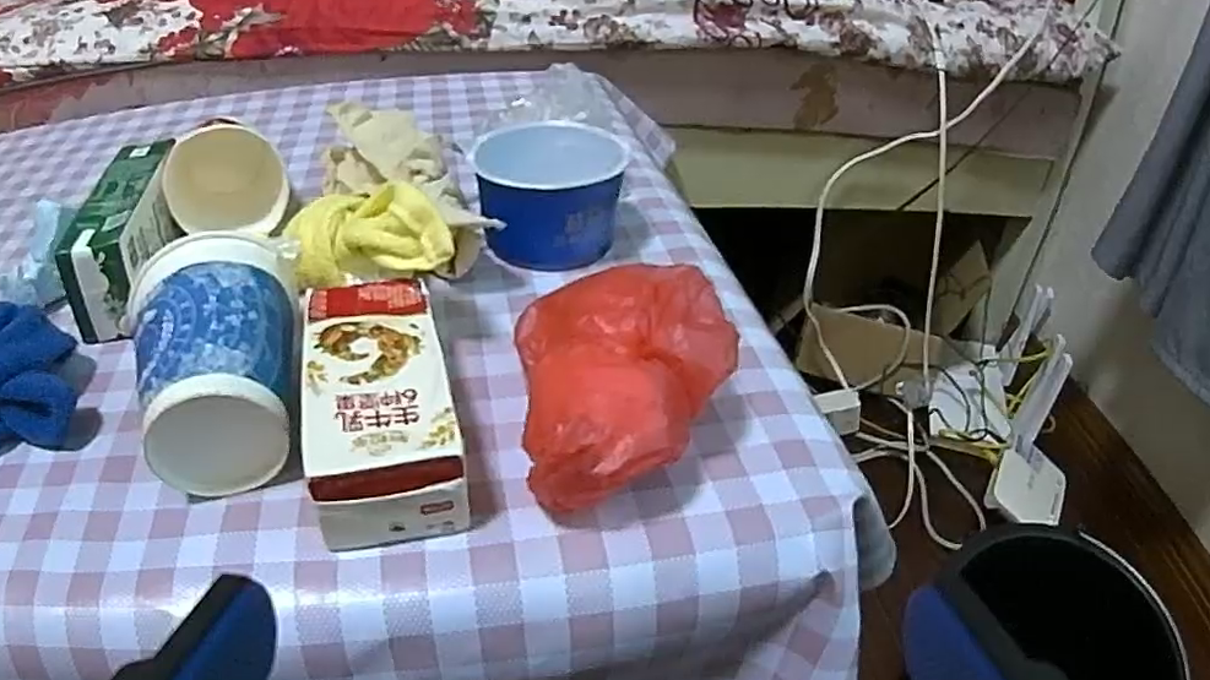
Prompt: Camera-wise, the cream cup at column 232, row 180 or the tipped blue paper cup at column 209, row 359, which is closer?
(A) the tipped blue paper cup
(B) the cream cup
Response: A

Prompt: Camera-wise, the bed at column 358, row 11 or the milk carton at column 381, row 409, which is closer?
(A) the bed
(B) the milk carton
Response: B

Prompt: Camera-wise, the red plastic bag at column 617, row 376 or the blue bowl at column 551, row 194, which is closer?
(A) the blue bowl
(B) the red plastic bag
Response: B

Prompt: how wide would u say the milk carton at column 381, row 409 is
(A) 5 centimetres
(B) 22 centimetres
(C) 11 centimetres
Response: A

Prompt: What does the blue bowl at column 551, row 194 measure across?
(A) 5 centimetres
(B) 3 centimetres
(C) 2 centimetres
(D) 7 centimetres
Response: D

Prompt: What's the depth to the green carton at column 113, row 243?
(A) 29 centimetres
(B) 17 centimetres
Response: A

